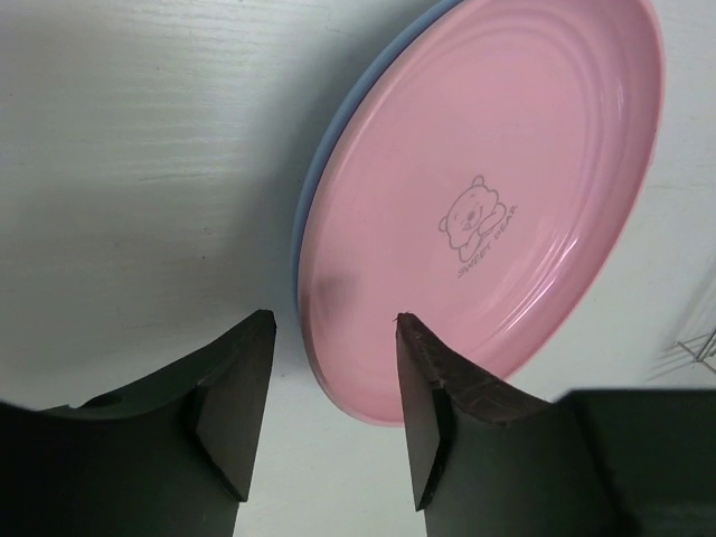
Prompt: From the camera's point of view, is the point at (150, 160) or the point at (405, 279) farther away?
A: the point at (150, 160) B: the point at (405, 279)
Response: B: the point at (405, 279)

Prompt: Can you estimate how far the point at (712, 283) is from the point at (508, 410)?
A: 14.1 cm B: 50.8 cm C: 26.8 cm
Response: B: 50.8 cm

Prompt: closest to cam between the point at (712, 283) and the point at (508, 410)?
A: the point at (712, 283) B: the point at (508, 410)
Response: B: the point at (508, 410)

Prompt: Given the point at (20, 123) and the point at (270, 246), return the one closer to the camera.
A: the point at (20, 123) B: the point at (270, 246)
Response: A: the point at (20, 123)

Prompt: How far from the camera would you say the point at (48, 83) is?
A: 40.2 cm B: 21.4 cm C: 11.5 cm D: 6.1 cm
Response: C: 11.5 cm

